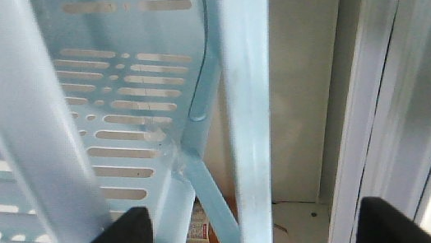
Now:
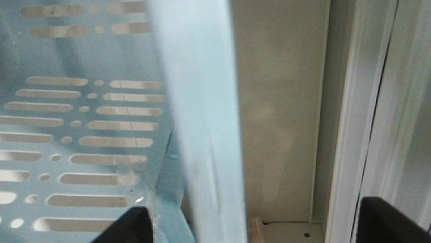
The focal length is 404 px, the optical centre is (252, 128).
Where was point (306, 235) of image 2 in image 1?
[313, 214]
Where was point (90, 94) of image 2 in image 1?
[118, 65]
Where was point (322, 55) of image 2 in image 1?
[333, 40]
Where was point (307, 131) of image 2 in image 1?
[317, 114]
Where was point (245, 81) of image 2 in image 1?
hidden
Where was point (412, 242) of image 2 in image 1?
on the gripper
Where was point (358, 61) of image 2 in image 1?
[366, 41]
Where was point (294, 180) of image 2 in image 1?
[303, 163]
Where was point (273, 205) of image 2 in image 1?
[282, 187]
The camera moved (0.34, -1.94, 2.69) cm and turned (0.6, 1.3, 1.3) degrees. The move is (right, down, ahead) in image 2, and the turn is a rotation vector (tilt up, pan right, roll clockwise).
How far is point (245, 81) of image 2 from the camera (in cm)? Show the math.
In image 1: hidden, so can't triangulate
Depth ≈ 54.6 cm
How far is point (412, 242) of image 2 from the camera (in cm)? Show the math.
In image 1: it moves with the camera, so can't triangulate
Depth ≈ 9.0 cm
